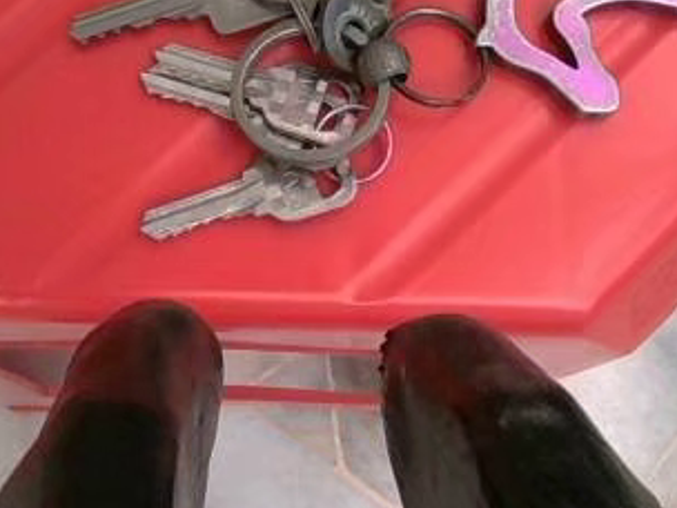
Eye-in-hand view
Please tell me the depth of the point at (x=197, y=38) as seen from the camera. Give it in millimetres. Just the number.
200
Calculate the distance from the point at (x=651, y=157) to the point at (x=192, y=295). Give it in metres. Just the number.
0.106
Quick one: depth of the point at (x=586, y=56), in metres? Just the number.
0.203
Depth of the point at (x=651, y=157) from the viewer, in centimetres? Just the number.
20.4
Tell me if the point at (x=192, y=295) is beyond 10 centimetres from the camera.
Yes.
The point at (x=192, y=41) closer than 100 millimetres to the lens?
No.
